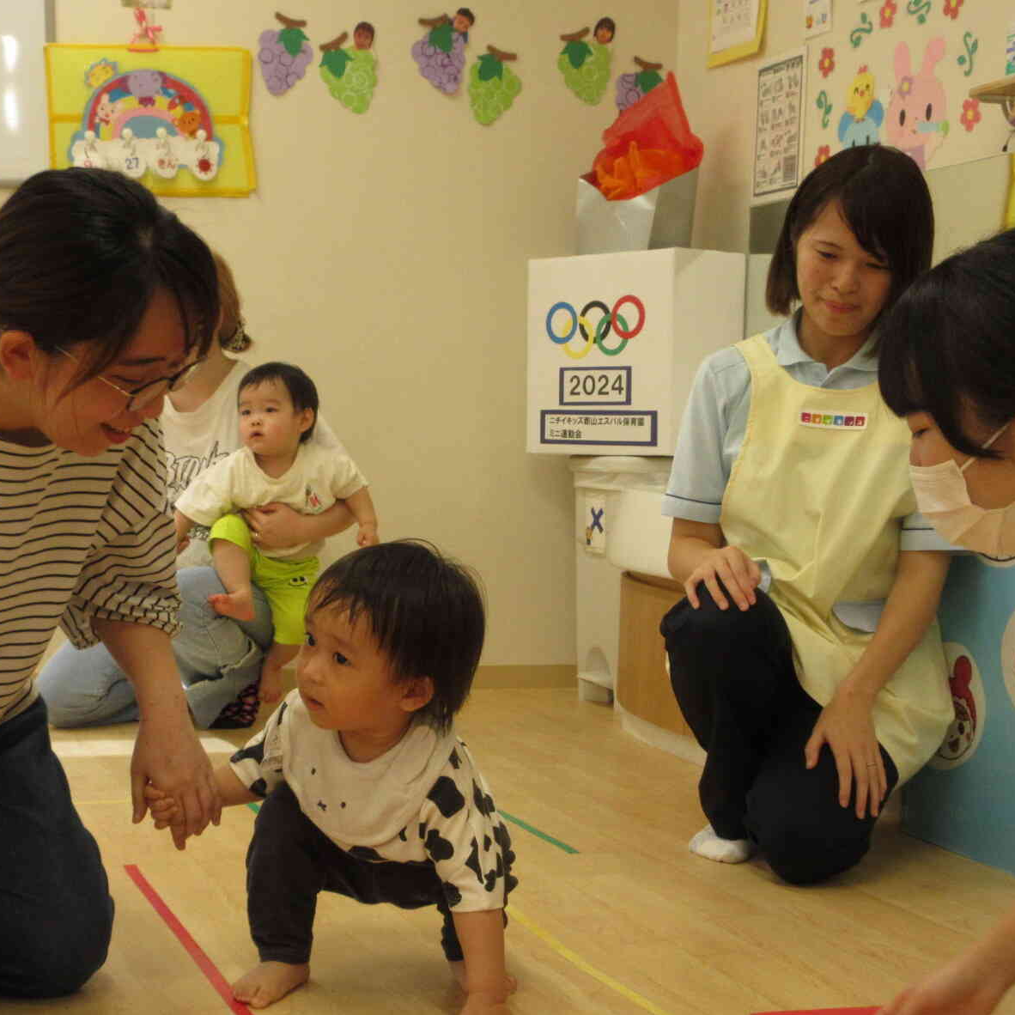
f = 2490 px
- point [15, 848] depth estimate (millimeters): 2832
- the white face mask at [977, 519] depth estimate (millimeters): 2312
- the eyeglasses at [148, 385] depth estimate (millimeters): 2433
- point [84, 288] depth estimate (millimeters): 2365
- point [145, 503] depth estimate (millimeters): 2801
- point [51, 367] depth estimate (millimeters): 2429
